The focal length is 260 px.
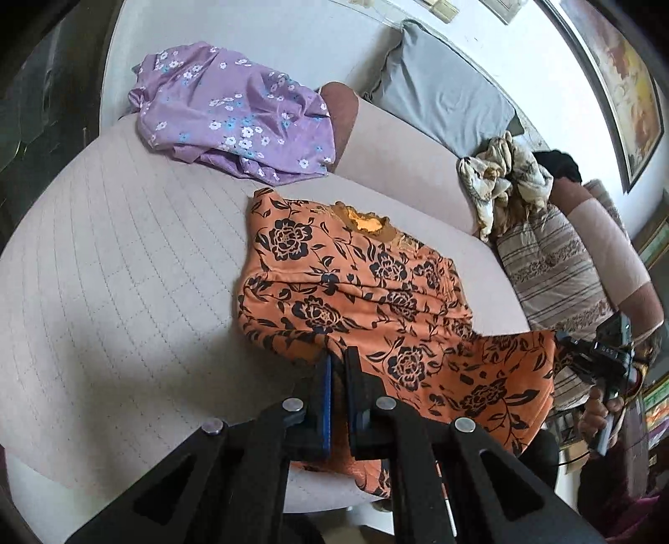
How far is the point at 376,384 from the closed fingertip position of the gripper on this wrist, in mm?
37

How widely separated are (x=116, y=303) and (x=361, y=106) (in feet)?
2.501

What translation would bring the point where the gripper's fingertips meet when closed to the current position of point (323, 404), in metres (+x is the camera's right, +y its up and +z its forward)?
(-0.003, -0.006, -0.049)

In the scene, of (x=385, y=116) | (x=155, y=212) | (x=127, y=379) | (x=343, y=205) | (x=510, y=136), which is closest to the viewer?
(x=127, y=379)

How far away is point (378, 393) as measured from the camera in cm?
9.1

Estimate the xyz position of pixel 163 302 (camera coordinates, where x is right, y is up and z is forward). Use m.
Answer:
(-0.198, -0.017, 0.252)

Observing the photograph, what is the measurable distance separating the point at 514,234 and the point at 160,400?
1.196 m

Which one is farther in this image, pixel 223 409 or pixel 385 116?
pixel 385 116

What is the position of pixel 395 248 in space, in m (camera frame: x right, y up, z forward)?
(0.127, 0.079, 0.504)

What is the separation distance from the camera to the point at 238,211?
1.310 ft

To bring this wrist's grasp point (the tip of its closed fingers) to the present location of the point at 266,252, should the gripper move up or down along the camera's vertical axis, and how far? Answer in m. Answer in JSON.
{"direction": "up", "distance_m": 0.084}

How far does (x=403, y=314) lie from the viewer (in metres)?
0.430

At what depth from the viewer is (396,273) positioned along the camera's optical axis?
1.430 ft

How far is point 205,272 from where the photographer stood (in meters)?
0.305

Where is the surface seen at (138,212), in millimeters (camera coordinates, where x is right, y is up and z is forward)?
(-299, 114, 298)

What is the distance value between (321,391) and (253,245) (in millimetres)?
298

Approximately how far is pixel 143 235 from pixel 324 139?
0.510 m

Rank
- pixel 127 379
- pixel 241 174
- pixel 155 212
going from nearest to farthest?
pixel 127 379
pixel 155 212
pixel 241 174

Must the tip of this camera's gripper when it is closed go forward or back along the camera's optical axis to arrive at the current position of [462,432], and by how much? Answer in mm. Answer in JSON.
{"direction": "back", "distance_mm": 69}

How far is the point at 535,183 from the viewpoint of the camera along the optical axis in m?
0.705

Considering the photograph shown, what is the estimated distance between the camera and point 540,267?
745 mm

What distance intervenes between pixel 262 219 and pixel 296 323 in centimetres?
17.0

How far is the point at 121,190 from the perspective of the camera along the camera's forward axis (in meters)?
0.300

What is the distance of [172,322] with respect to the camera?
0.245 metres

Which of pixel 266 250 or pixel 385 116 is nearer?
pixel 266 250

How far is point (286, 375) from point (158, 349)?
0.148m

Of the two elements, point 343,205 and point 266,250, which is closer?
point 266,250
